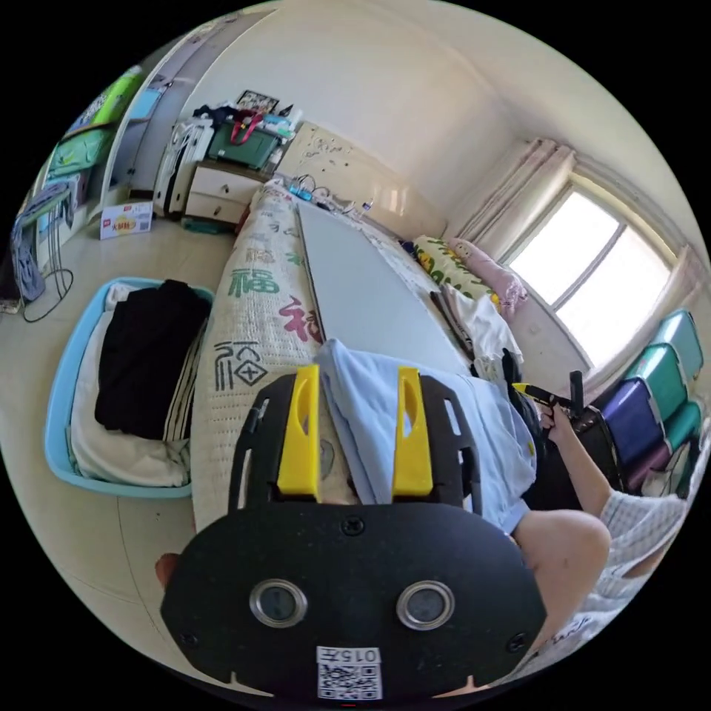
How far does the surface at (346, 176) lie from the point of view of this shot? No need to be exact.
Approximately 142 centimetres
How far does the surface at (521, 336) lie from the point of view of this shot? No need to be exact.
Approximately 150 centimetres
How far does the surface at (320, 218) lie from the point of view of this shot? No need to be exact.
Approximately 87 centimetres
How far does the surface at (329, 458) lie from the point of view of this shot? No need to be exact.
Approximately 19 centimetres
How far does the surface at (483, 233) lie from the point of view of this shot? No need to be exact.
Approximately 167 centimetres
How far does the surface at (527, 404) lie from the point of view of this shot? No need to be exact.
Approximately 54 centimetres
